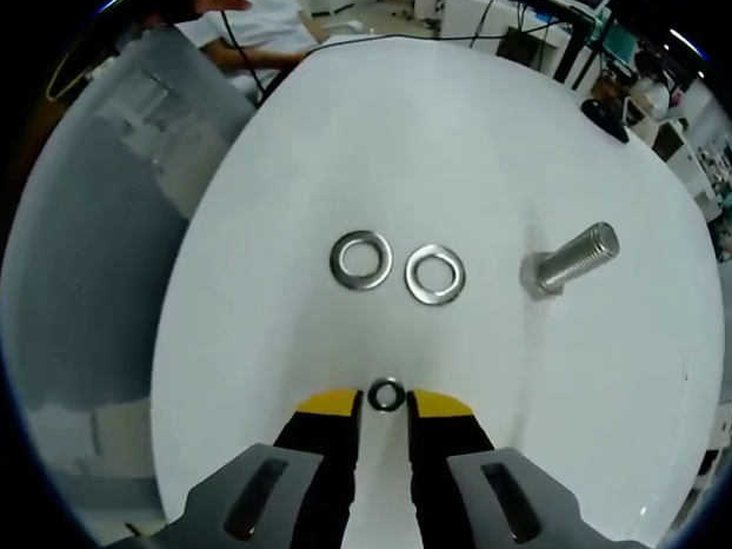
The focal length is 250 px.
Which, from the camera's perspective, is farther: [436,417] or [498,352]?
[498,352]

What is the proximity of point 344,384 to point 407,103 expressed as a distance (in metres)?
0.23

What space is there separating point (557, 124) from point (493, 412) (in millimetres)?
305

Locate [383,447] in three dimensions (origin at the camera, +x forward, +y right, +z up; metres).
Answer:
(0.110, 0.008, -0.092)

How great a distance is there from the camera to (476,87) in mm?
202

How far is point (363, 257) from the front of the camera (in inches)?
5.63

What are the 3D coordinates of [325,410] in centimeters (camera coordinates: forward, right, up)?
(8.3, -1.6, -5.1)

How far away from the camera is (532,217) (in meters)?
0.15

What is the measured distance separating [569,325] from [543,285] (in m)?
0.04

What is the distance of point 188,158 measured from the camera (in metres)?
0.17

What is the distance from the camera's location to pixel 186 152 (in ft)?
0.56

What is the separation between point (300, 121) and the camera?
0.19 metres

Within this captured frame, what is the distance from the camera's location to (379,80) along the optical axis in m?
0.21

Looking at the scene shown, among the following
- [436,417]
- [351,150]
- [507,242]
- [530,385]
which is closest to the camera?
[436,417]

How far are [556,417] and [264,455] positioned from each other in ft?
0.54

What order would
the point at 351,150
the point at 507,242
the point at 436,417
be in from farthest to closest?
the point at 351,150, the point at 507,242, the point at 436,417

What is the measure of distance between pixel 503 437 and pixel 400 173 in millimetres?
181

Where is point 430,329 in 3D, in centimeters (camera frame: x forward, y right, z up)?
(12.9, 3.4, -2.9)

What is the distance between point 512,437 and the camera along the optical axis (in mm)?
105

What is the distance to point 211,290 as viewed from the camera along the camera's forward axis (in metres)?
0.14

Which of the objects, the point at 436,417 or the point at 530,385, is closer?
the point at 436,417

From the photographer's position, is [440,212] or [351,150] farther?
[351,150]

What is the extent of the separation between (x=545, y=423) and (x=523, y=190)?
16.5cm
